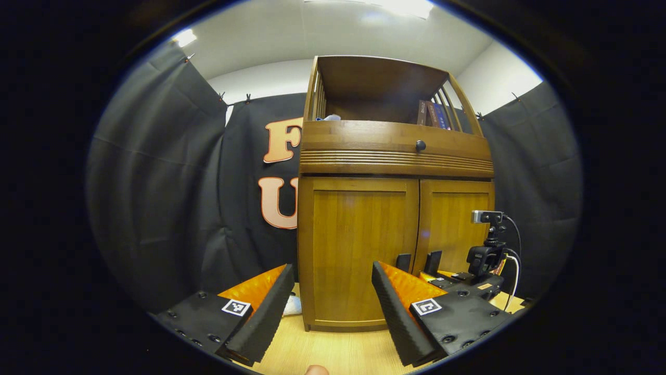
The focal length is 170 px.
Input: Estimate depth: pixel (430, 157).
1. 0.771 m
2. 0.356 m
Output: 2
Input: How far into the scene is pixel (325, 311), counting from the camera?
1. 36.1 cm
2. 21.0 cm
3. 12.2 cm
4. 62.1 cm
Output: 1
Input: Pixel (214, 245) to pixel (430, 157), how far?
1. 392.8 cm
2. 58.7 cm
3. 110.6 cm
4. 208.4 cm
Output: 3
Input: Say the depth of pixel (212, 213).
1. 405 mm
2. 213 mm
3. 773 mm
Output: 3
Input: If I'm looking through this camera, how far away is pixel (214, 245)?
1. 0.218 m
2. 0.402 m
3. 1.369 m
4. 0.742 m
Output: 4
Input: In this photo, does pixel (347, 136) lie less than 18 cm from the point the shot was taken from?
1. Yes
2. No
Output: 2
